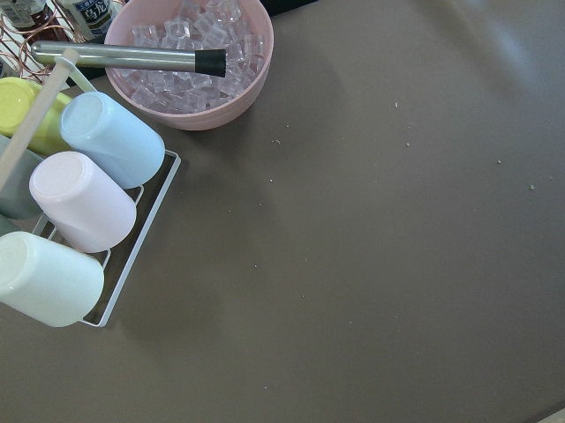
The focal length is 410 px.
The camera sees the point at <458, 282> at a depth of eighteen inches.
Of the point at <498, 227> and the point at <49, 96>, the camera is farther from the point at <498, 227>.
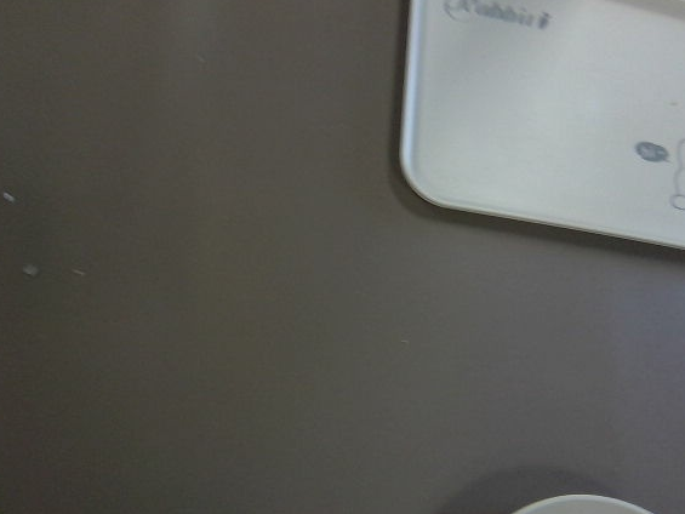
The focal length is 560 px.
The camera sees the point at <60, 286> at a depth of fourteen inches.
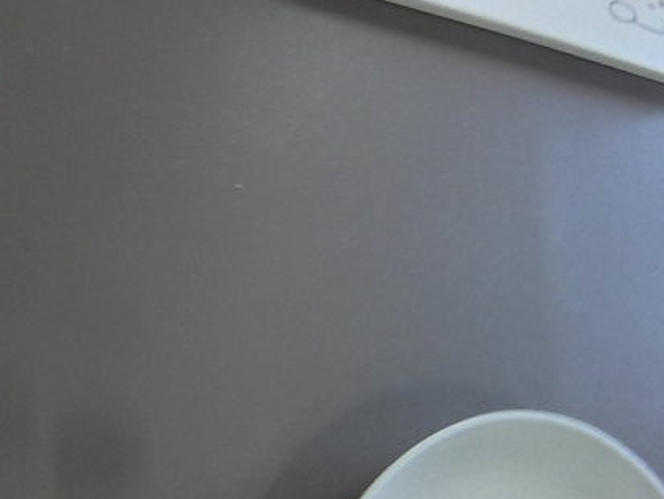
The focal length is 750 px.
The camera sees the point at <433, 198> at a depth of thirteen inches.
